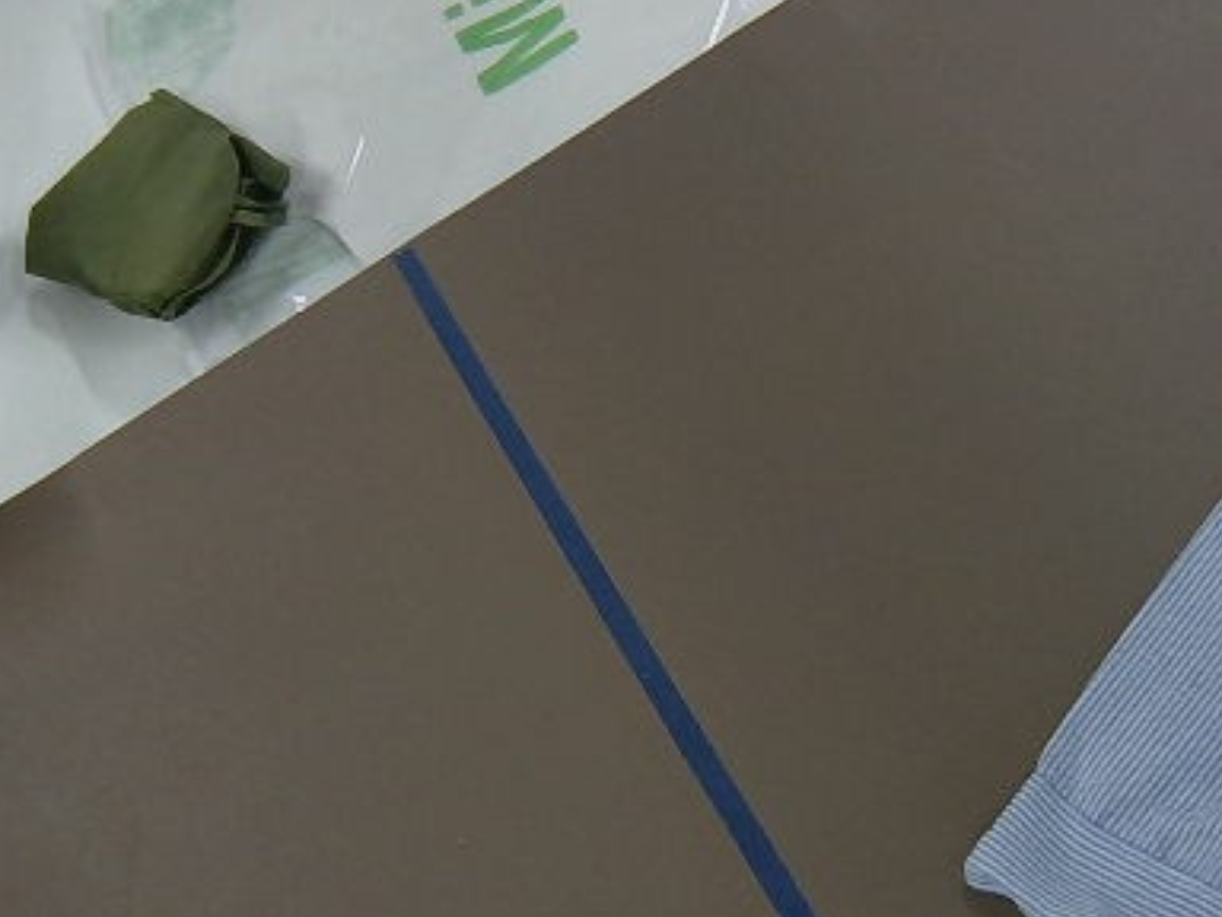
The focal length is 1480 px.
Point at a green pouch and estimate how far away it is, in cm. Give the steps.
Position in the image: (147, 221)
Endpoints: (82, 288), (235, 135)
Apparent size = sqrt((235 - 82)^2 + (288 - 135)^2) = 216 px
True size ≈ 10.9 cm
Depth = focal length * true size / apparent size = 1480 * 10.9 / 216 = 74.7 cm
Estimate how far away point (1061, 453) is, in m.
0.512
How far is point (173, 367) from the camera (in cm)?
75.2
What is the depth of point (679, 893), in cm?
48.0
